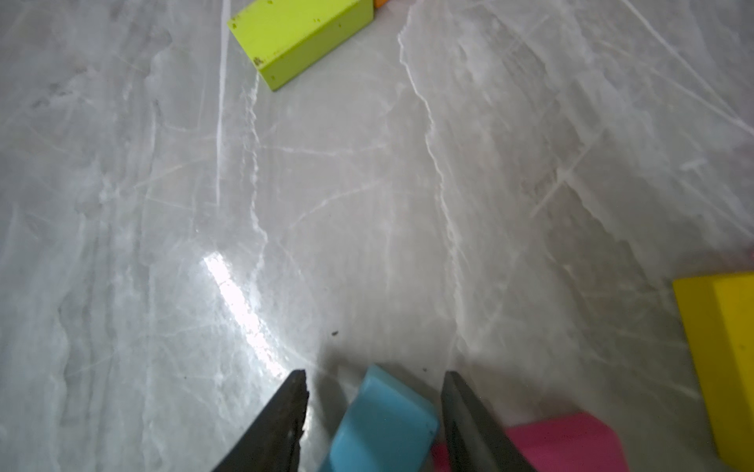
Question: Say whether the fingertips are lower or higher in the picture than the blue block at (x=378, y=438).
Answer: The fingertips are higher in the picture.

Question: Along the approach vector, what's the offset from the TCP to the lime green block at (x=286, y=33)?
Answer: Roughly 77 millimeters ahead of the tips.

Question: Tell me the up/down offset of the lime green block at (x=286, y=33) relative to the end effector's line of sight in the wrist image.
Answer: 110 millimeters up in the wrist view.

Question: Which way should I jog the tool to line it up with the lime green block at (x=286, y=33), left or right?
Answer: left

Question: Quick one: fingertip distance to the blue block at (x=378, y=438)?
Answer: Around 14 millimeters to the blue block at (x=378, y=438).

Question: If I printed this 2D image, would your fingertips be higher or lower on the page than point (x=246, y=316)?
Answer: In the 2D image, the fingertips appear lower than point (x=246, y=316).

